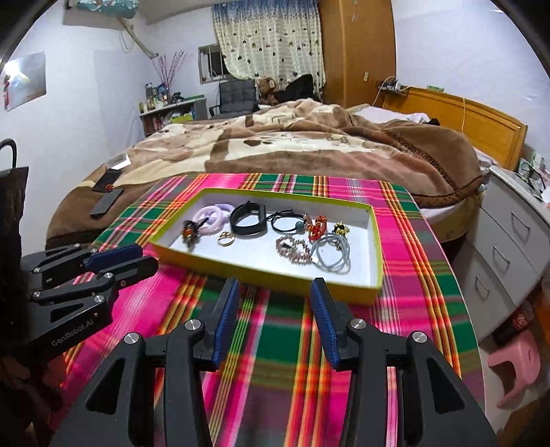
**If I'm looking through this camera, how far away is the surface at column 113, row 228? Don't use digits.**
Thirty-three centimetres.

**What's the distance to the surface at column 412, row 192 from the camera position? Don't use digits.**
Fifty-four centimetres.

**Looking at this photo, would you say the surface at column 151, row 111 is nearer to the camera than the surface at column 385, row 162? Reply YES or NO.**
NO.

